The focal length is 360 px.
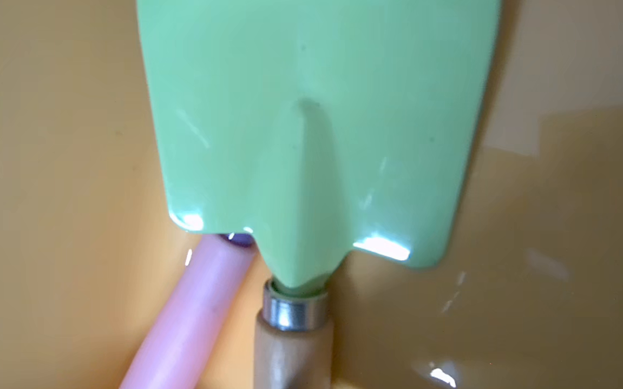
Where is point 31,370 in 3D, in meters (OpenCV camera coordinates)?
(-0.093, 0.055, 0.114)

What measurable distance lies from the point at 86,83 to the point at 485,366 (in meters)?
0.122

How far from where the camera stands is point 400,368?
3.71 inches

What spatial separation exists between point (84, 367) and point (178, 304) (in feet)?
0.158

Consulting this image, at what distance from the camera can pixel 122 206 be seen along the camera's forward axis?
0.400ft

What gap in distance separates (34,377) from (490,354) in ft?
0.459

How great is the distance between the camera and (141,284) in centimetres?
13.7

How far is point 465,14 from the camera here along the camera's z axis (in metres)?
0.065

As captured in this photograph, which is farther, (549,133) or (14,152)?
(14,152)

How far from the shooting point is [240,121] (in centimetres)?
8.4

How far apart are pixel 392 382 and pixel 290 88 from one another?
75mm

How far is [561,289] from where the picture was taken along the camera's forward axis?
0.069 metres

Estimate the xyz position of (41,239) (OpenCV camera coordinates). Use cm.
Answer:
(-8.2, 1.3, 10.7)

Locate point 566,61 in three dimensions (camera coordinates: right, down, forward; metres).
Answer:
(0.042, -0.020, 0.062)

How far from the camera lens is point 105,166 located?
4.44 inches

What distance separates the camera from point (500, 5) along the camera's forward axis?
65 mm

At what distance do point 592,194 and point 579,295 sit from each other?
1.8cm

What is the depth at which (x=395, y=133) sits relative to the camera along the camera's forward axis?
0.074m

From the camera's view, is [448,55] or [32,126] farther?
[32,126]

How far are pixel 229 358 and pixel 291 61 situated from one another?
0.106 m

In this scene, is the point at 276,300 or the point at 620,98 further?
the point at 276,300
